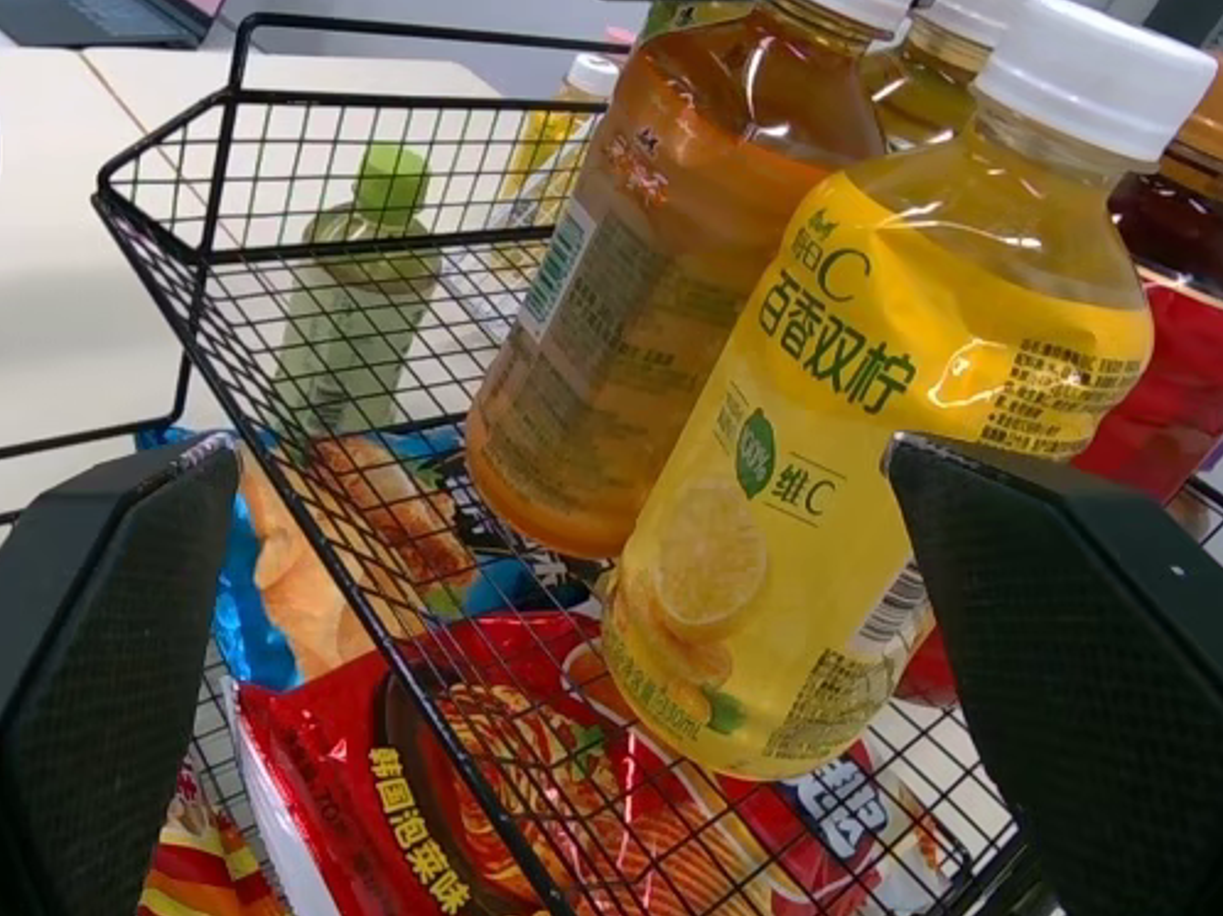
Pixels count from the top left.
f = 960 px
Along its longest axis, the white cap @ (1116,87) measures 2.8 centimetres.
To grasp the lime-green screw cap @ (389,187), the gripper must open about 2.9 centimetres.
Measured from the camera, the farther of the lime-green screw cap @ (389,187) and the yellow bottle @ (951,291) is the lime-green screw cap.
